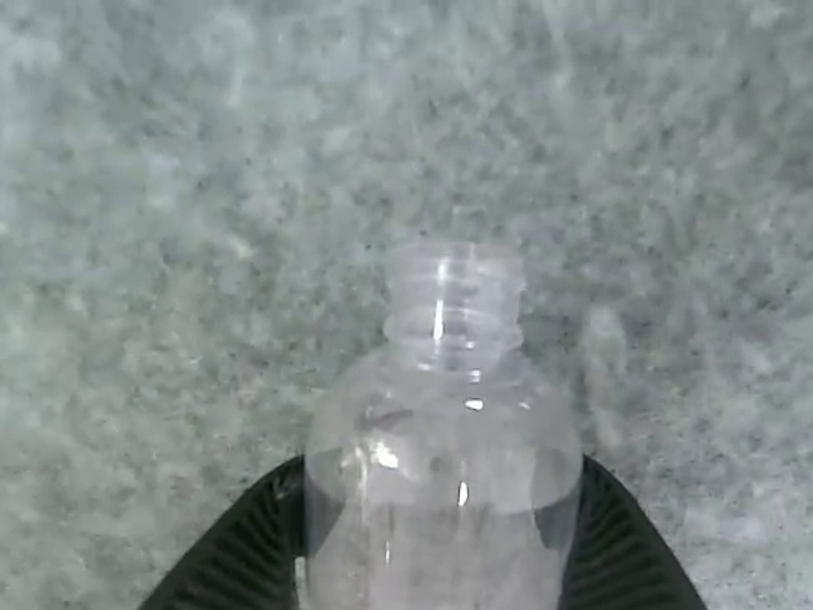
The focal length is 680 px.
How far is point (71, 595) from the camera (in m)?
0.137
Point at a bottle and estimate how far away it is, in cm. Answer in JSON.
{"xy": [444, 457], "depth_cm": 11.3}
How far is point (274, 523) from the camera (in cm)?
10.8
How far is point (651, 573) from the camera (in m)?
0.096
